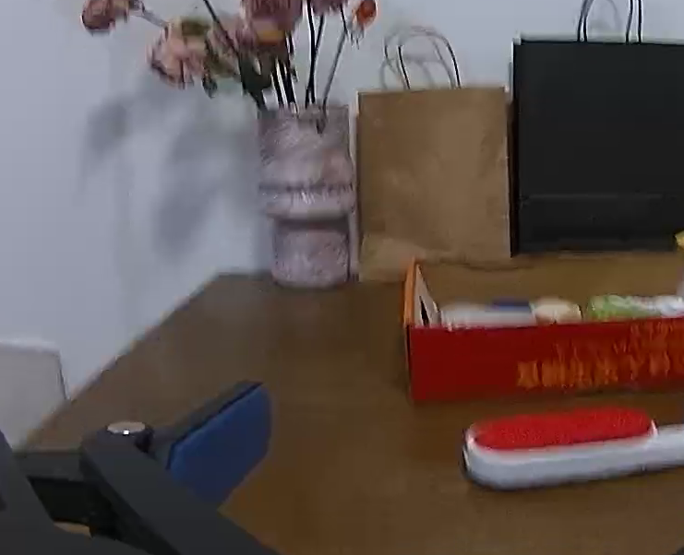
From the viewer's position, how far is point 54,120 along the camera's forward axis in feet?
3.487

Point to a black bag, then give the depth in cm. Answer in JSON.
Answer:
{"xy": [610, 147], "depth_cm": 81.9}

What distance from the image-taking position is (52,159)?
1.082 m

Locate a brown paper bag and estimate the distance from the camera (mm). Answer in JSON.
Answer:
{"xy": [432, 180], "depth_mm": 915}

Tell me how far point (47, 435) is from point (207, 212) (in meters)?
0.580

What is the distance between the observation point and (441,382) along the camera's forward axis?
0.554 metres

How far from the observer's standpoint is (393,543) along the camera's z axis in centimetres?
38.6

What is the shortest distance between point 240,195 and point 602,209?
53.0 cm

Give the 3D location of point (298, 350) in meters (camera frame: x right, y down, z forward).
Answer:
(-0.046, 0.075, 0.706)

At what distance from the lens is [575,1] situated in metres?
0.877

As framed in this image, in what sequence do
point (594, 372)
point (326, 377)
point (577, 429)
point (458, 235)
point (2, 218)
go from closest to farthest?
point (577, 429) → point (594, 372) → point (326, 377) → point (458, 235) → point (2, 218)

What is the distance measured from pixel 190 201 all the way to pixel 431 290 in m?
0.467

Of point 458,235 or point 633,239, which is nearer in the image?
point 633,239

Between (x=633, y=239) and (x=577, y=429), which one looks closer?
(x=577, y=429)

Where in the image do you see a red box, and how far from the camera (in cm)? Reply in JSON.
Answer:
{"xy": [592, 355], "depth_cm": 53.2}

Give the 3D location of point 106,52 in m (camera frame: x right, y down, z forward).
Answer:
(-0.389, -0.345, 1.018)

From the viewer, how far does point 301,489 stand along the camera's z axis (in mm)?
452

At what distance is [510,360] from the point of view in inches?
21.32

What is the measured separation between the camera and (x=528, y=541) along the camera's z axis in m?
0.371

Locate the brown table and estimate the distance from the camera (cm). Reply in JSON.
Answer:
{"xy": [319, 341], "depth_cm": 72.5}

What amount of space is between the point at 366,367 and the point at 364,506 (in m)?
0.238
